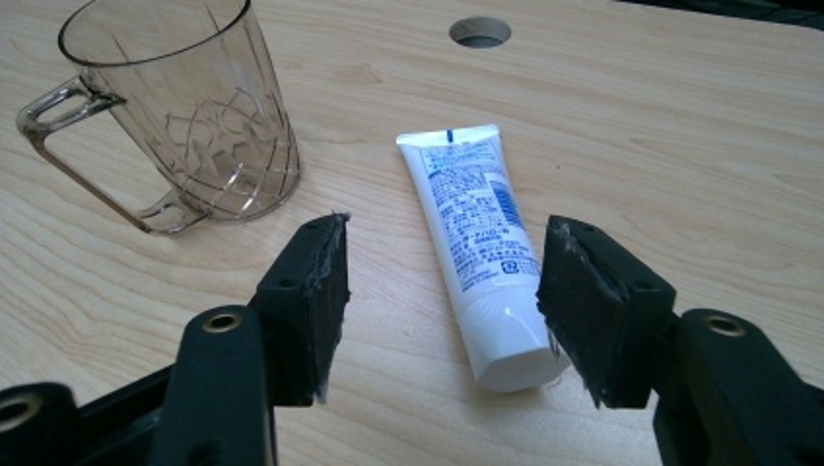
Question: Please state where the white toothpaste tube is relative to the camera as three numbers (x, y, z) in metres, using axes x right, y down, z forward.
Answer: [0.031, 0.013, 0.164]

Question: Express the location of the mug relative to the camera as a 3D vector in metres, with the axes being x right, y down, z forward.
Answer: [-0.088, -0.063, 0.153]

